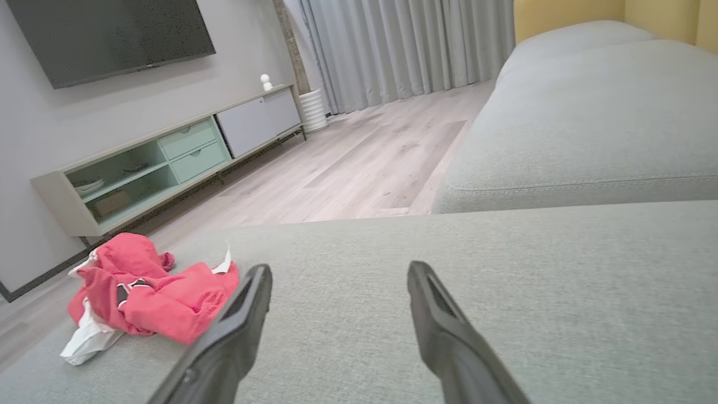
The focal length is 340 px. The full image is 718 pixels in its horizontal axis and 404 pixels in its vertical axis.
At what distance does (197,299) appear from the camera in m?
0.297

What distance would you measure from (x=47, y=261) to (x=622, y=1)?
3.483 metres

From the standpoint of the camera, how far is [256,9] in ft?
10.421

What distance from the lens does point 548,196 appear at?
50.2 cm

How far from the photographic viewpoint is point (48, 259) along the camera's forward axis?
167.6cm

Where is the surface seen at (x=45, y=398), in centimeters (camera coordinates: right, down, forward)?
(-30.1, 18.7, 27.7)

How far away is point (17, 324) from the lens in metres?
1.279

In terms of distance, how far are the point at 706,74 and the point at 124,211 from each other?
233.3 centimetres

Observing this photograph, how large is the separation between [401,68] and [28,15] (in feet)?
9.459

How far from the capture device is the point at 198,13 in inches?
99.52

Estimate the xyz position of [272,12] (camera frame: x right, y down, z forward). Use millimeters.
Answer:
(-808, -1748, 3348)

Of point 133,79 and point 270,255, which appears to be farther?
point 133,79

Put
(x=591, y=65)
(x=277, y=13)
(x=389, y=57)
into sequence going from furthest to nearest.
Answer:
(x=389, y=57)
(x=277, y=13)
(x=591, y=65)

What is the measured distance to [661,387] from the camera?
6.31 inches

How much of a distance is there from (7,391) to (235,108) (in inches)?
92.27

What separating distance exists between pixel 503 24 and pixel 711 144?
3.147 m

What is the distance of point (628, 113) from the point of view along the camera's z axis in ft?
1.874

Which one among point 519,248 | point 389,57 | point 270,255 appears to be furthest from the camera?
point 389,57

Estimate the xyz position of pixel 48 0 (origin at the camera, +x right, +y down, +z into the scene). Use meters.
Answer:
(-1.606, -1.054, 1.728)

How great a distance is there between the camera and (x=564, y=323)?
210 millimetres

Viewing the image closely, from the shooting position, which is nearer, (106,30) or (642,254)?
(642,254)

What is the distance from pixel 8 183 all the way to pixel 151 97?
3.252ft

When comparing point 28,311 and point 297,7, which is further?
point 297,7
